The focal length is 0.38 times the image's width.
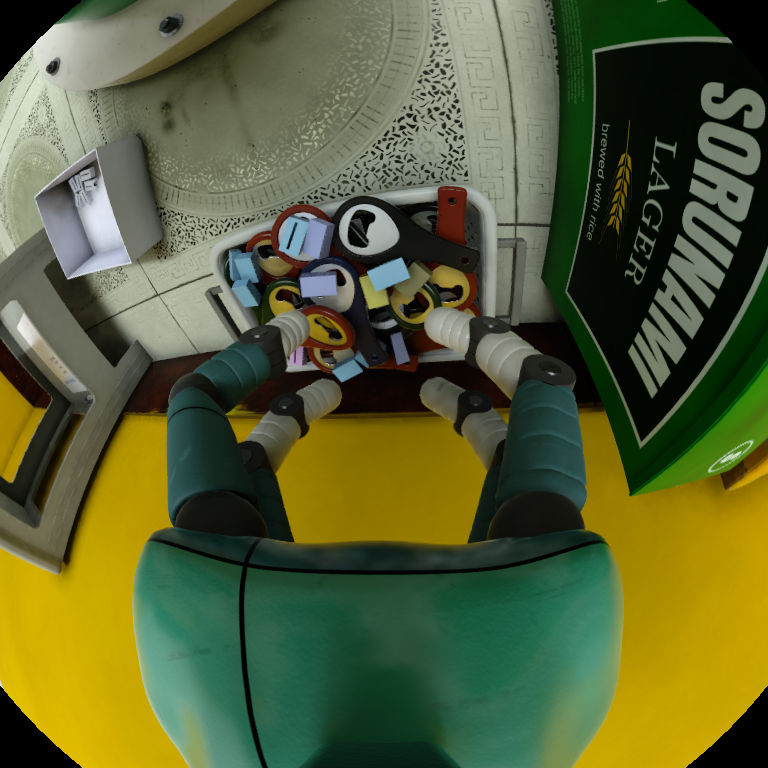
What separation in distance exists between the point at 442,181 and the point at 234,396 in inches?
10.36

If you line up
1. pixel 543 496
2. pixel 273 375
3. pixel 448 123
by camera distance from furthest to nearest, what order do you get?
pixel 448 123
pixel 273 375
pixel 543 496

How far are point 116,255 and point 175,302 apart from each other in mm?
127

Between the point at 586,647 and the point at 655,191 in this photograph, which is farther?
the point at 655,191

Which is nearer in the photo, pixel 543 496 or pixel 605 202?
pixel 543 496

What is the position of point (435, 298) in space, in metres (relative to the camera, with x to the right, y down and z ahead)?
(0.039, -0.065, 0.216)

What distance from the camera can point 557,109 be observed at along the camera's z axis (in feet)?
0.482

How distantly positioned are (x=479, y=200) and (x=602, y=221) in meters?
0.095

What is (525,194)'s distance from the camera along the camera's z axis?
22.3 cm

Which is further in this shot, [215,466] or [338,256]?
[338,256]

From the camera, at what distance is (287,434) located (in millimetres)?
115

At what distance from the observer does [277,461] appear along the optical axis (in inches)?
4.21

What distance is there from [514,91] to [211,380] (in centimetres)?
30.8

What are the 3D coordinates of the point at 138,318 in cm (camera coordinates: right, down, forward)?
(-44.3, -11.8, 39.2)

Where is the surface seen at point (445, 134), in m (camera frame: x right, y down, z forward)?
(0.055, -0.222, 0.191)

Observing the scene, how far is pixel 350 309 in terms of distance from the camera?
0.742 ft

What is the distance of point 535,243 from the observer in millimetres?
261

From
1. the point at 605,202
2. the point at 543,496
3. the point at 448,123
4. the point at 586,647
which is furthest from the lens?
the point at 448,123

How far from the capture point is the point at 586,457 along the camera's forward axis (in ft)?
0.741

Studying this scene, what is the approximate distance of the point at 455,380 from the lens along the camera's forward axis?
1.001 ft

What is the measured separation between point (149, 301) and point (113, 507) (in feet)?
1.083

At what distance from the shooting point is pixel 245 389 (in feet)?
0.291

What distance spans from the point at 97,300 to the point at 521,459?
2.219 feet
